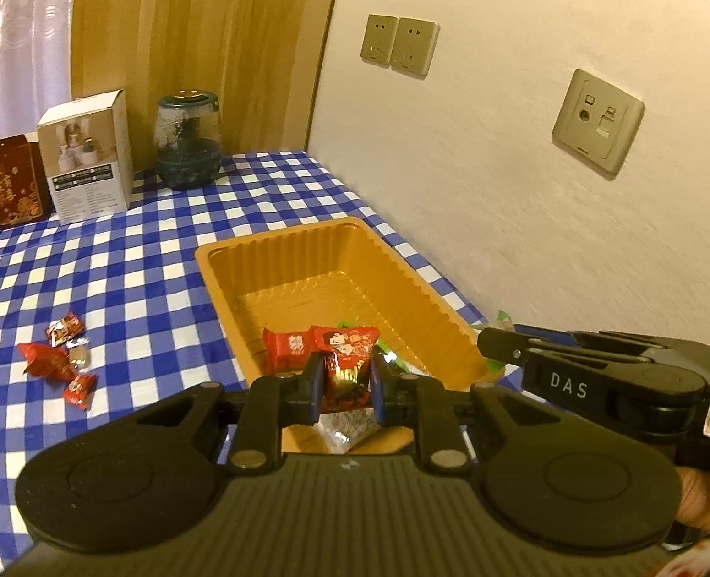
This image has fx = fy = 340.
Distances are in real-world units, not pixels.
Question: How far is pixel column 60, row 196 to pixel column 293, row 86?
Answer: approximately 50.4 cm

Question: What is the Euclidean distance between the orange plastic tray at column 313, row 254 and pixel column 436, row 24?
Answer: approximately 37.0 cm

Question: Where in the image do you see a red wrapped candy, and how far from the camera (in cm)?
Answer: column 345, row 378, 14.0 cm

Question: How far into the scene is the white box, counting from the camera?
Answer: approximately 36.6 cm

